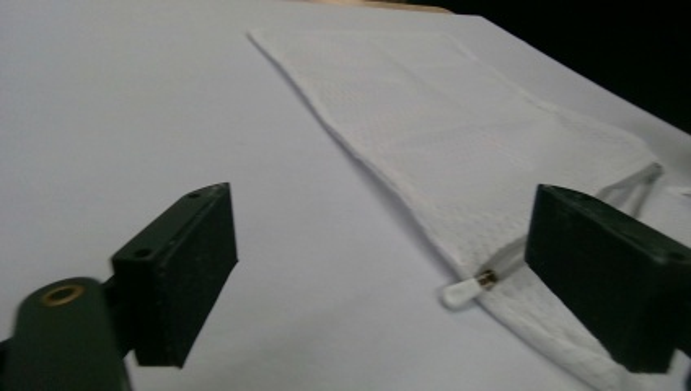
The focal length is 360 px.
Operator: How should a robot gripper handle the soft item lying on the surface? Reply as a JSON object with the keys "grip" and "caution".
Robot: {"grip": "pinch a fold of the fabric gently between the fingers", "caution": "avoid snagging the mesh or yanking on the zipper pull"}
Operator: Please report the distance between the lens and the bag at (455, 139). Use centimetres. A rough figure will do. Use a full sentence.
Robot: The estimated depth of the bag at (455, 139) from the camera is 30 cm.
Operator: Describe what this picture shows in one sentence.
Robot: A white mesh bag with a grey zipper lies flat on a white surface, with the dark fingers of a gripper in the foreground.
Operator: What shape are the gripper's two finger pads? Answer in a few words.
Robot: Blocky, roughly rectangular
